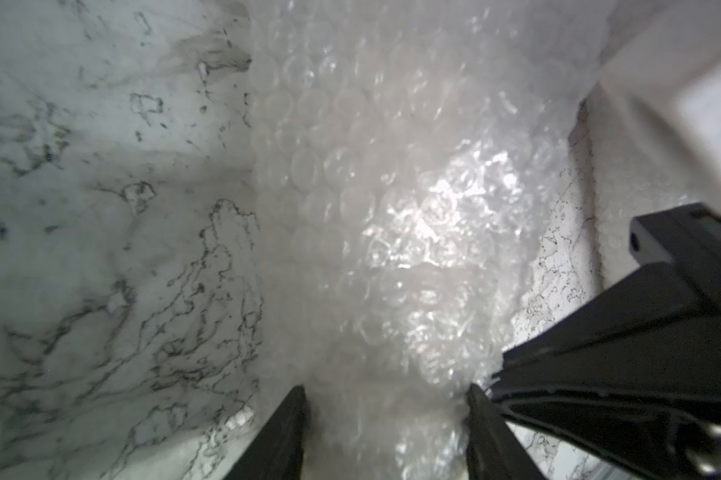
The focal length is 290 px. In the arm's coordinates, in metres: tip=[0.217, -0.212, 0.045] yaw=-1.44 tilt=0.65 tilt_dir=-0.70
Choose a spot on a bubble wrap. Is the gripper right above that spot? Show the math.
Bubble wrap: at (422, 79)
Spot straight below the gripper: (335, 354)
Error right in the picture ≈ -0.003 m
Error up in the picture ≈ 0.085 m
Picture right, in the arm's axes = (cos(yaw), sin(yaw)) = (cos(-1.44), sin(-1.44)) = (0.130, -0.991)
Picture up, in the arm's axes = (-sin(yaw), cos(yaw)) = (0.991, 0.130)
Move = error right × picture right + error up × picture up = -0.003 × (0.130, -0.991) + 0.085 × (0.991, 0.130) = (0.084, 0.014) m
Goal = tip + move = (0.217, -0.212) + (0.084, 0.014) = (0.301, -0.198) m
Distance to move = √(0.084² + 0.014²) = 0.085 m
Lined up (within 0.02 m)? 0.085 ≥ 0.02, so no
